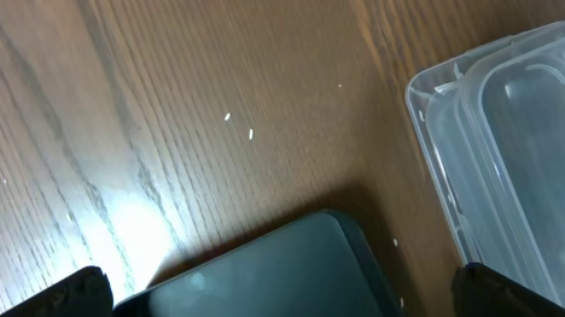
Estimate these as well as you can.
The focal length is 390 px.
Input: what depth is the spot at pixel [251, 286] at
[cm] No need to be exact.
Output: 30 cm
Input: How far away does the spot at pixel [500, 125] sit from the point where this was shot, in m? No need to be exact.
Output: 0.29 m
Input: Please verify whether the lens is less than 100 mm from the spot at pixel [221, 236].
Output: no
